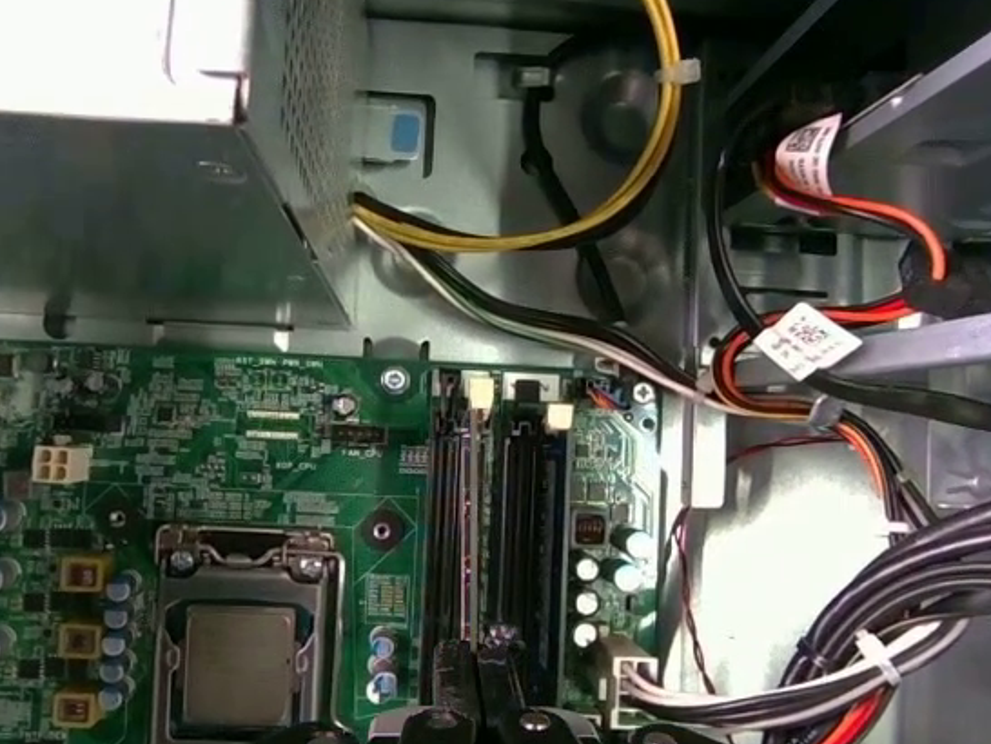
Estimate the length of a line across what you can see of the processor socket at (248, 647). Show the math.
Real size ≈ 5.0 cm
Opposite edges: (157, 644), (340, 650)
Apparent size = √((340 − 157)² + (650 − 644)²) = 183 px
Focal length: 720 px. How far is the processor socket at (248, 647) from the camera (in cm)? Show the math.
Depth = focal length × real size / apparent size = 720 × 5.0 / 183 = 19.7 cm
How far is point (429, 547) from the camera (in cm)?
20.3
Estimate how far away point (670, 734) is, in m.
0.102
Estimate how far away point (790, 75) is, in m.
0.181
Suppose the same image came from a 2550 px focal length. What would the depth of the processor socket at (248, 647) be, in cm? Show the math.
Depth = focal length × real size / apparent size = 2550 × 5.0 / 183 = 69.7 cm
